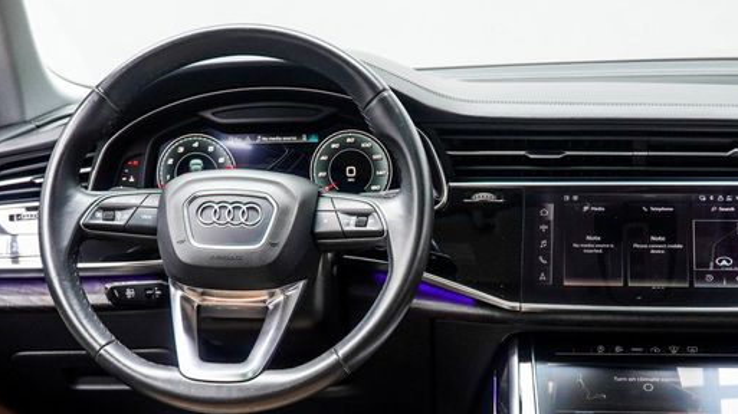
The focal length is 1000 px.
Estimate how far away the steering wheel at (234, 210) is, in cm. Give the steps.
Edge pixels: (38, 220), (433, 220)
True span: about 38.1 cm
Span in the image = 433 - 38 = 395 px
Distance = focal length * true span / span in the image = 1000 * 38.1 / 395 = 96.5 cm
